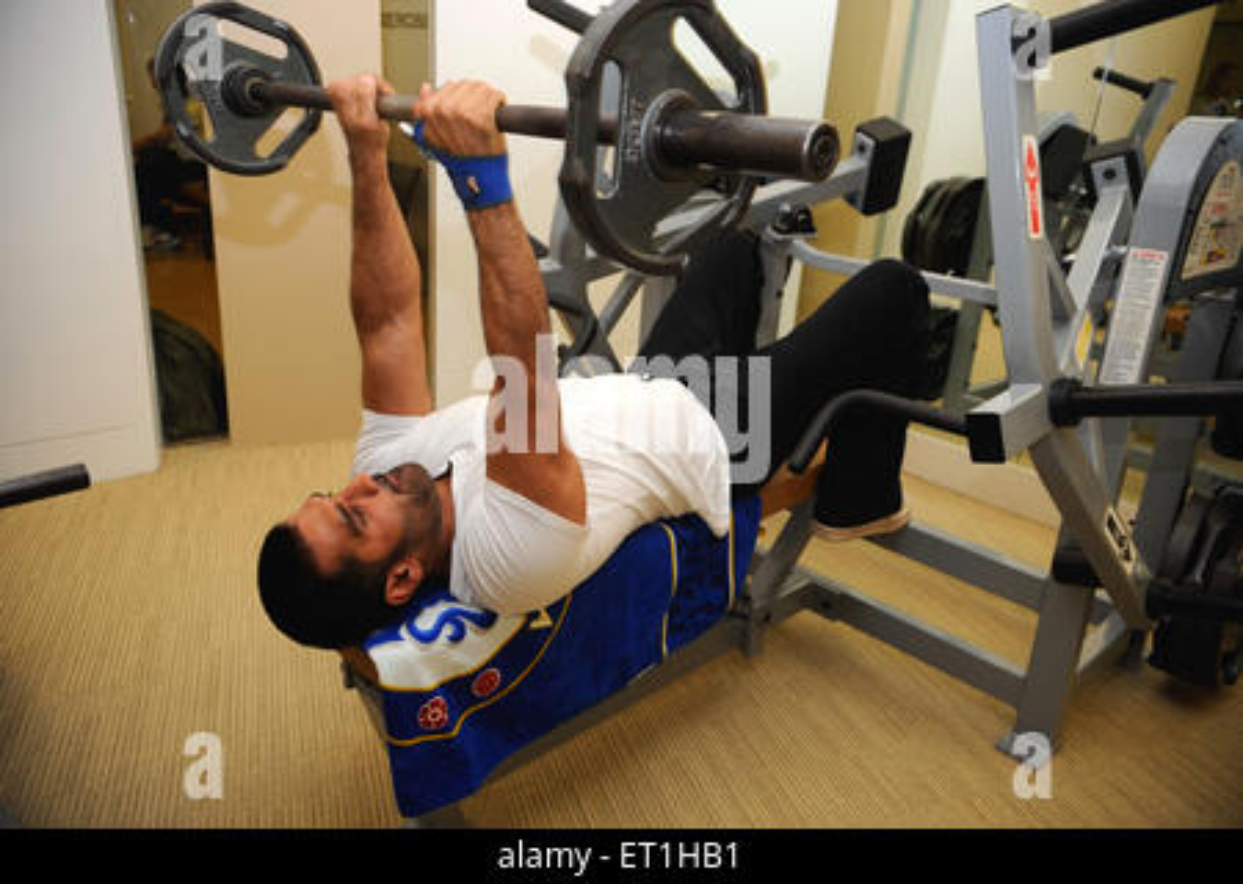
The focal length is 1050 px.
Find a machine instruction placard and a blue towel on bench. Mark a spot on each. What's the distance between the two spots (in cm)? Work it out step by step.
Machine instruction placard: pixel (1133, 316), depth ~ 187.4 cm
Blue towel on bench: pixel (545, 656), depth ~ 173.0 cm
Difference across the image ~ 119.2 cm
Depth difference = 187.4 - 173.0 = 14.4 cm
Total distance = sqrt(difference across the image**2 + depth difference**2) = sqrt(119.2**2 + 14.4**2) = 120.1 cm
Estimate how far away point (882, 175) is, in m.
2.253
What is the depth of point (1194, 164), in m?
1.814
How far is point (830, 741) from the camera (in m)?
2.186
